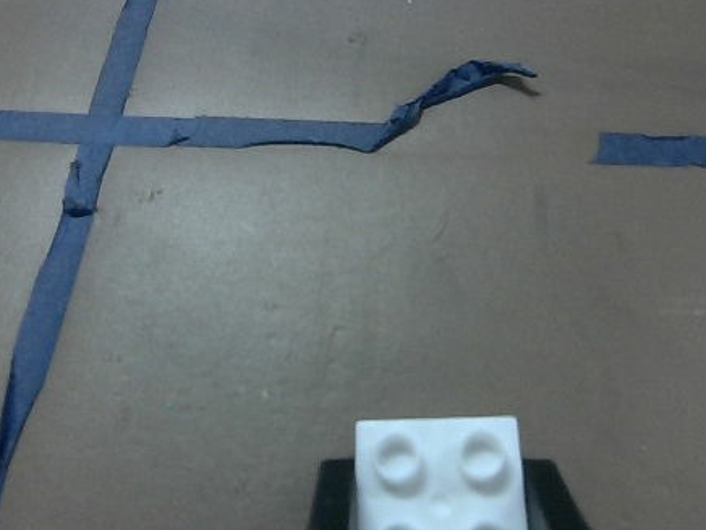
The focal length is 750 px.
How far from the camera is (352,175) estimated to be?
0.20 m

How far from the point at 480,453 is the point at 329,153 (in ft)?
0.30

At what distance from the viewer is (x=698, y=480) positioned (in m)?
0.16

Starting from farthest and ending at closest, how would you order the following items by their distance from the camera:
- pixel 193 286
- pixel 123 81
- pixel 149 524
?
pixel 123 81 → pixel 193 286 → pixel 149 524

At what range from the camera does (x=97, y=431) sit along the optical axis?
0.574 feet

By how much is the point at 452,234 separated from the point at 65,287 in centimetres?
9.8

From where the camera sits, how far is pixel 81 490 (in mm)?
170

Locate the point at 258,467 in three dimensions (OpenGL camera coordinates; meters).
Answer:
(-0.021, -0.045, -0.169)

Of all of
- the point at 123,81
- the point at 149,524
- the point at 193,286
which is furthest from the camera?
the point at 123,81

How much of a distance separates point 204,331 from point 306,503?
48mm

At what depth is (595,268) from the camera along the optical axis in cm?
18.3

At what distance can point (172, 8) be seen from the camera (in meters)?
0.23

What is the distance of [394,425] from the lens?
0.494ft

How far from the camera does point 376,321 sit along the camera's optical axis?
18.1cm

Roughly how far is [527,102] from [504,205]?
0.03 m

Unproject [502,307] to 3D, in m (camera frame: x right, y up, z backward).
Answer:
(0.036, -0.010, -0.180)

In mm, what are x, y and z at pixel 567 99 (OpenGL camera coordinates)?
(59, 46, -205)

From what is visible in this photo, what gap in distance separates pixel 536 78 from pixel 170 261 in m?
0.11

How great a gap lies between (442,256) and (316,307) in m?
0.03

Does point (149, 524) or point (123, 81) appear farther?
point (123, 81)

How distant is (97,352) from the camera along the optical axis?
184mm

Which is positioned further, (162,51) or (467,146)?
(162,51)
